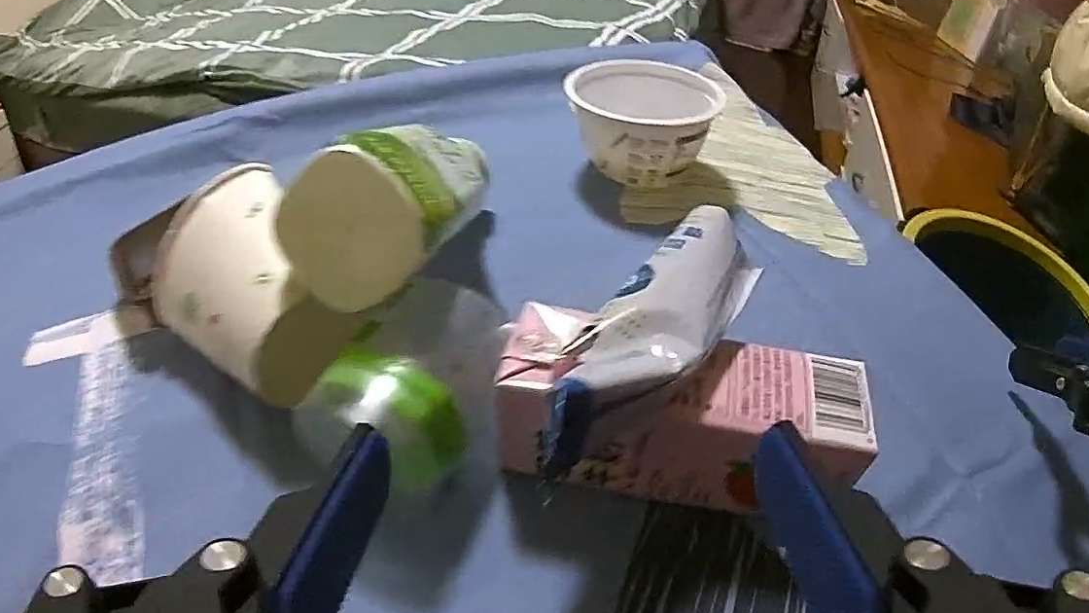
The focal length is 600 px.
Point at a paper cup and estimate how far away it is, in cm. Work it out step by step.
Position in the image: (644, 127)
Edge pixels: (579, 124), (711, 124)
Span in pixels = 711 - 579 = 132 px
Actual span ≈ 7.2 cm
Depth = focal length · actual span / span in pixels = 600 · 7.2 / 132 = 32.7 cm
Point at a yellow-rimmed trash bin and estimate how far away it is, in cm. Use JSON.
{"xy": [1021, 286], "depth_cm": 43.6}
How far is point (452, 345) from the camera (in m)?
0.187
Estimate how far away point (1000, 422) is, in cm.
22.2
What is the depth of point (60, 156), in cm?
116.1
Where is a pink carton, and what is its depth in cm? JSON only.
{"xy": [692, 452], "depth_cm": 17.5}
